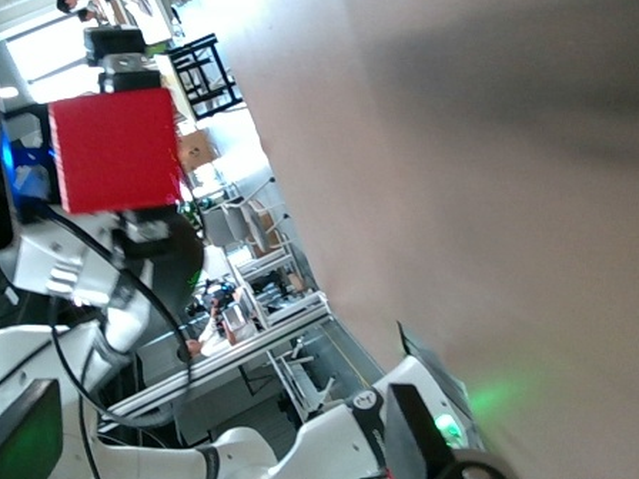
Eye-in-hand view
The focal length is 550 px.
<question>Lateral offset direction of the red block @ (121, 121) relative to the TCP: left or right? Answer in a sentence.</question>
<answer>I'd say left.</answer>
<question>How far is the red block @ (121, 121) from me, looking through this camera in mm? A rough figure will do. Tell me briefly.</question>
<answer>301 mm.</answer>
